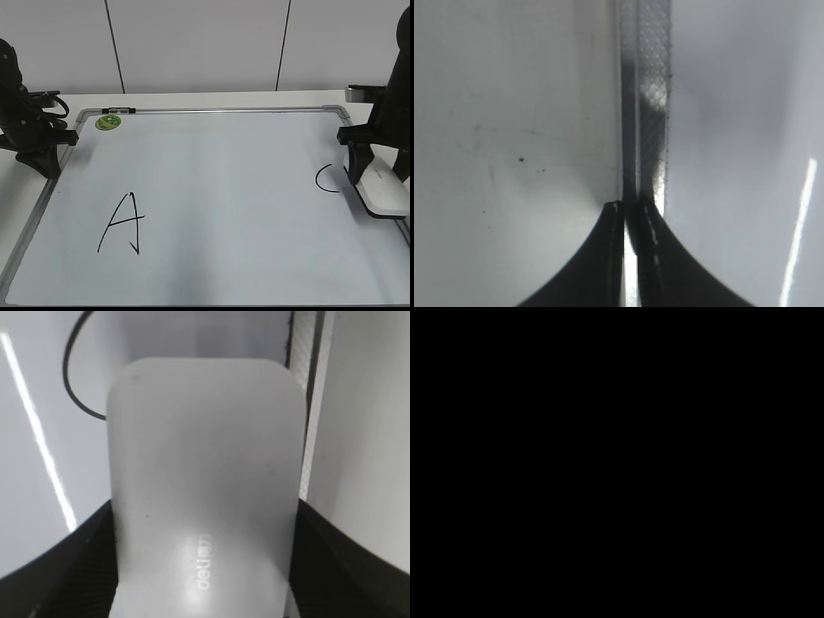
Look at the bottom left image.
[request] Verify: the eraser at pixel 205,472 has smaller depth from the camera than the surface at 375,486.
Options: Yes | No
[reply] Yes
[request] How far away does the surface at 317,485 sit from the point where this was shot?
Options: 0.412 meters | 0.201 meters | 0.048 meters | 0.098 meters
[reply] 0.201 meters
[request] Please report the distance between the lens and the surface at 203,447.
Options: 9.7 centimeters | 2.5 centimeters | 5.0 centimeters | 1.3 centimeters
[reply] 9.7 centimeters
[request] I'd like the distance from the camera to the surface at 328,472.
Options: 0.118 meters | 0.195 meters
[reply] 0.195 meters
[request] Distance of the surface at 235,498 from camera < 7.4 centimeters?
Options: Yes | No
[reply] No
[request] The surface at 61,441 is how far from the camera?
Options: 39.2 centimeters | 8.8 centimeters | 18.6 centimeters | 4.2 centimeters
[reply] 18.6 centimeters
